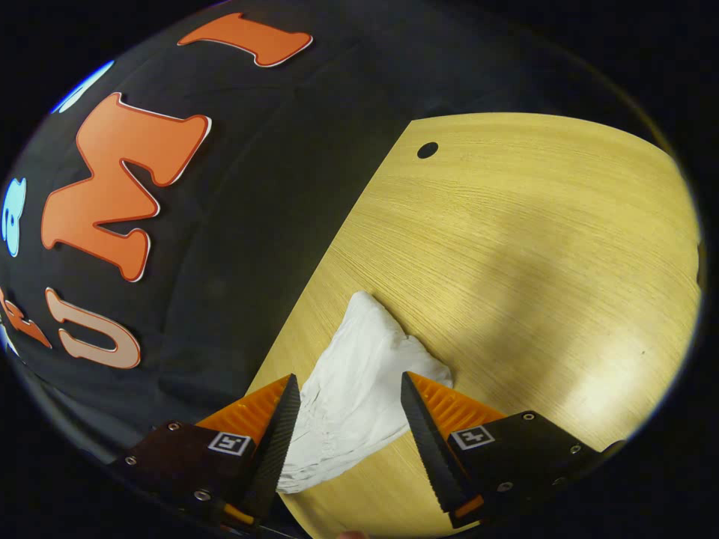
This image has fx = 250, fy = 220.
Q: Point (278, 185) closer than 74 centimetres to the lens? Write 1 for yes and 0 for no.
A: 1
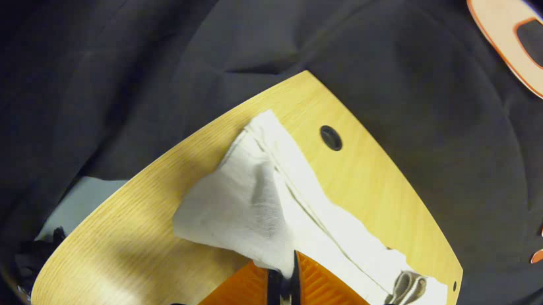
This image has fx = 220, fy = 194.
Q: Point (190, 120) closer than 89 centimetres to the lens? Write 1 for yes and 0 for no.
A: 1
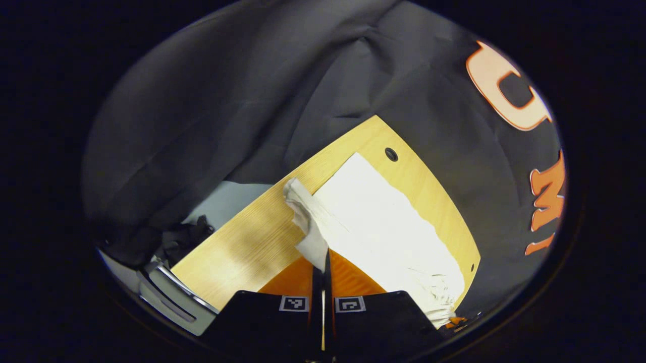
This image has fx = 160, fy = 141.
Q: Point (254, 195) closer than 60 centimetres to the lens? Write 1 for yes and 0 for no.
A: 0
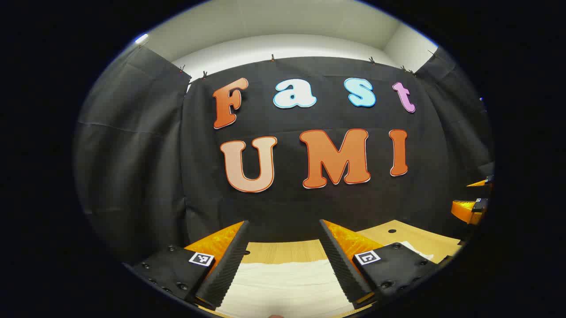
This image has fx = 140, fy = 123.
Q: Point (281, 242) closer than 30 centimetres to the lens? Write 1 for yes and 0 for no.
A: 0
